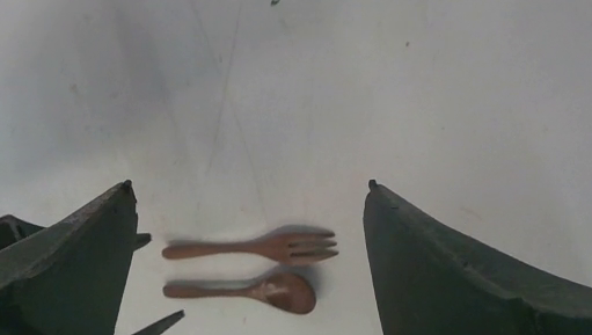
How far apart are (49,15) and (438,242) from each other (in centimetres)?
48.0

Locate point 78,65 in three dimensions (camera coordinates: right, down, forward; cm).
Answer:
(-20.8, -9.7, 45.5)

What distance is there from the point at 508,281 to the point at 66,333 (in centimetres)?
7.8

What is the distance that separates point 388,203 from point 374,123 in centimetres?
20.8

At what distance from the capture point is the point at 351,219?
0.352 m

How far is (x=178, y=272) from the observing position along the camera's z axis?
446 millimetres

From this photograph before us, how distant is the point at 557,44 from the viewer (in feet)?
0.892

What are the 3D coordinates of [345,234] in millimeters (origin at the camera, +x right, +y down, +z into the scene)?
(34, 46, 357)

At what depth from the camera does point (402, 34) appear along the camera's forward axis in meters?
0.308

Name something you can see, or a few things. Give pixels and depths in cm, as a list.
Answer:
- fork (251, 247): 39.3 cm

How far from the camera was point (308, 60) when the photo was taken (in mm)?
342

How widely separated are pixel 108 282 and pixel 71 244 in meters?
0.026

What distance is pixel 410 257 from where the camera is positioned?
10.8 centimetres

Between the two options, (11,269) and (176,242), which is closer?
(11,269)

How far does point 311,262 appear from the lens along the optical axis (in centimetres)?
36.9

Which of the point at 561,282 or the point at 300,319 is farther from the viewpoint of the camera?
the point at 300,319

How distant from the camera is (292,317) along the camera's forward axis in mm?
395

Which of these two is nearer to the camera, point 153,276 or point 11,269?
point 11,269
